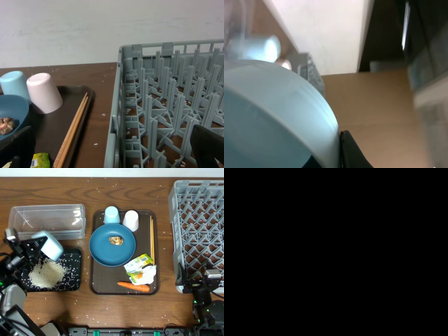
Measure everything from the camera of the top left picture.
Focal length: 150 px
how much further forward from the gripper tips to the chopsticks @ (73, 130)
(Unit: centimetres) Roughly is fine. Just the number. 17
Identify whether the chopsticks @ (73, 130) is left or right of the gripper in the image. left
